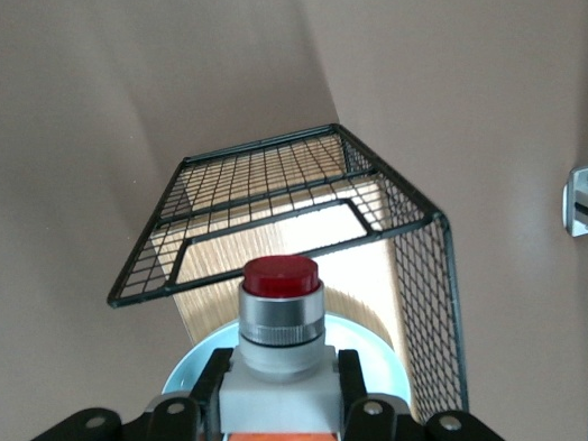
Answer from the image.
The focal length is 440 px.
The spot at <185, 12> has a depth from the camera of 37.7 cm.
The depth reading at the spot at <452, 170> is 45.0 cm.
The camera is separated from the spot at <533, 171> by 46.0 cm.
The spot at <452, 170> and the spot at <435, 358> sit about 24.7 cm from each other.
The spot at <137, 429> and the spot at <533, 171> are 47.0 cm apart.
